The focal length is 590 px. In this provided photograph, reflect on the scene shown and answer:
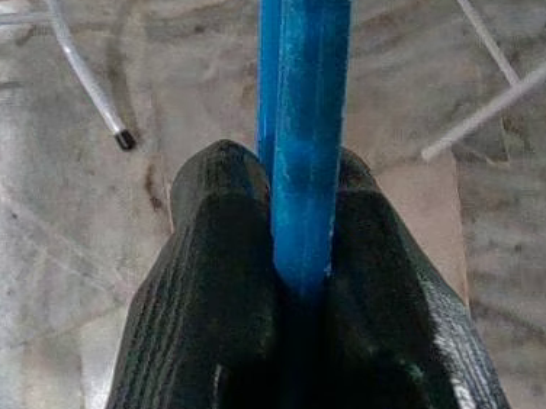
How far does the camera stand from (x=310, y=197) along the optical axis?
2.45 inches

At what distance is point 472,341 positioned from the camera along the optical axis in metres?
0.06

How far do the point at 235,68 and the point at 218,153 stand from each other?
0.95 metres

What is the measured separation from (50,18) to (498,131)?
0.77 m

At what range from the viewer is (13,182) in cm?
86.8

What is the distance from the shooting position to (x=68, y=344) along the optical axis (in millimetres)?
778

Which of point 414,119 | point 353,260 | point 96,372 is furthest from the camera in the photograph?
point 414,119

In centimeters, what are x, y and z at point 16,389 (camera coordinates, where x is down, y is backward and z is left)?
(23.5, -74.5, 32.7)

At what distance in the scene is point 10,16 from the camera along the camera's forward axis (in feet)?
2.92

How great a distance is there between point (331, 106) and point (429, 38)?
1.13 m

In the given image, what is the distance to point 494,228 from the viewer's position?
0.96 meters

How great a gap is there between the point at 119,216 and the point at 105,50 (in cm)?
33.3

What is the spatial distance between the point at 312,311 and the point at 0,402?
79.1 centimetres

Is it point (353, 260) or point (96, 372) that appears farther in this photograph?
point (96, 372)

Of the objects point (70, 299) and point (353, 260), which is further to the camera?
point (70, 299)

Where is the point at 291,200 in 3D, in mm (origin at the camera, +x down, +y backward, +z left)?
(0, -63, -2)

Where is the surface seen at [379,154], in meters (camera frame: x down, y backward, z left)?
(-0.082, -0.968, -0.169)

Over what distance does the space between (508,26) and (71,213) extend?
885 millimetres

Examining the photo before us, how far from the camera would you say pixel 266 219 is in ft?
0.23

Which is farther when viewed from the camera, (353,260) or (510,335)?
(510,335)

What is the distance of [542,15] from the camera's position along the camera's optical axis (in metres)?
1.19

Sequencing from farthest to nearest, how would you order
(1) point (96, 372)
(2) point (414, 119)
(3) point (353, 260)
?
(2) point (414, 119) → (1) point (96, 372) → (3) point (353, 260)

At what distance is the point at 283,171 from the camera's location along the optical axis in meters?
0.06
